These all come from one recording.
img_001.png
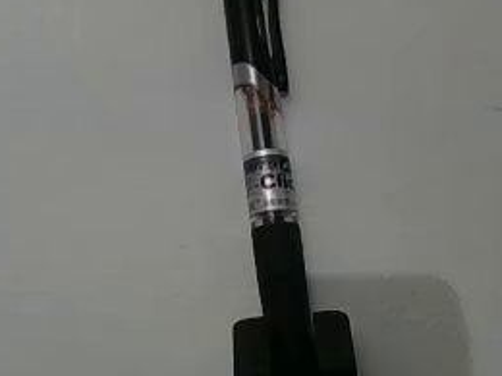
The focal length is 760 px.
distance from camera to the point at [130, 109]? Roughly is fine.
21cm
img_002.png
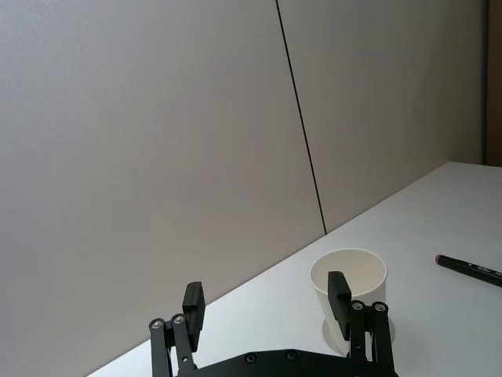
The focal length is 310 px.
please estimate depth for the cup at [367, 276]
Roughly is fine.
39cm
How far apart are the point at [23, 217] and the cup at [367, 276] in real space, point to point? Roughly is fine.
45cm
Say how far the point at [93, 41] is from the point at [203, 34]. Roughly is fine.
16cm
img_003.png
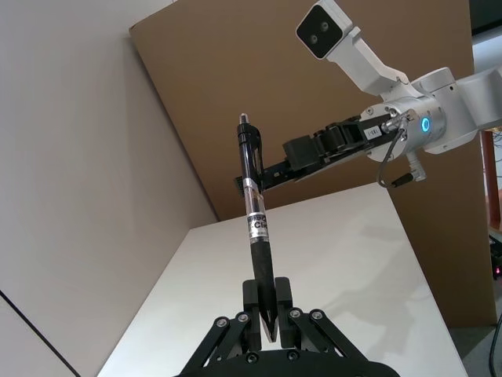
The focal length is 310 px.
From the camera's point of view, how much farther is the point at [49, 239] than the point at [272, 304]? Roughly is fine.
33cm
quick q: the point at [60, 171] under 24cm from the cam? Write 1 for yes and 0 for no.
0
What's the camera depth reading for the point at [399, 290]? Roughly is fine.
44cm
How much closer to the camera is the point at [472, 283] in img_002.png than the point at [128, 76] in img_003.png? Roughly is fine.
28cm
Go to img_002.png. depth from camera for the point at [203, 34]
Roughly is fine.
47cm
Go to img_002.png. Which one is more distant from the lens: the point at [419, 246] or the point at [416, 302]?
The point at [419, 246]
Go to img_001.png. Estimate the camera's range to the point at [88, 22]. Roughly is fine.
21cm
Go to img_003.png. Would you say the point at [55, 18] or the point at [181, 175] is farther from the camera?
The point at [181, 175]
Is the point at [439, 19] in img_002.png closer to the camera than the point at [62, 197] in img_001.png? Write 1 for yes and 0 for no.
0
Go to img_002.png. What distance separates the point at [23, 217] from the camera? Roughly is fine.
40cm
